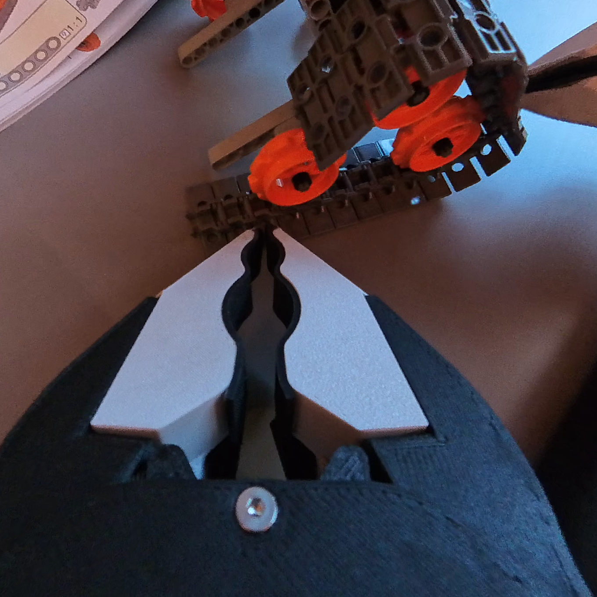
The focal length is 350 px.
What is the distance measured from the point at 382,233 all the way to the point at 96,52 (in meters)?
0.169

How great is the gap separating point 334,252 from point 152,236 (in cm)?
8.2

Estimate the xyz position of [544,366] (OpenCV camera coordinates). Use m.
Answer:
(0.104, 0.027, 0.166)

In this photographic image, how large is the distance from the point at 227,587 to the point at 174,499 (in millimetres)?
13

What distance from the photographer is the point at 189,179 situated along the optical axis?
6.18 inches

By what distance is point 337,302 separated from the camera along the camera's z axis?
0.096m

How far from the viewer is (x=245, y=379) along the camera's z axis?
0.143 m

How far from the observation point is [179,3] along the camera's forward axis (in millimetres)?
176

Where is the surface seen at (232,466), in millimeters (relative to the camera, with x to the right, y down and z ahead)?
(-25, 61, 137)

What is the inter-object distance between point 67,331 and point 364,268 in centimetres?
12.7

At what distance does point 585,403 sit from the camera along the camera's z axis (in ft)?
0.522

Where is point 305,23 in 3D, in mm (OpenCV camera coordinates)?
(4, -157, 187)

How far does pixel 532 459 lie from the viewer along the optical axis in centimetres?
15.7

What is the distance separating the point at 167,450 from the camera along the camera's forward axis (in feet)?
0.203

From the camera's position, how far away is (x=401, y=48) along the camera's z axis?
0.089 metres

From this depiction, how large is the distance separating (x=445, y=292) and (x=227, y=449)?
0.113 m

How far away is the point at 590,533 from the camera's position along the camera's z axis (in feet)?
0.442
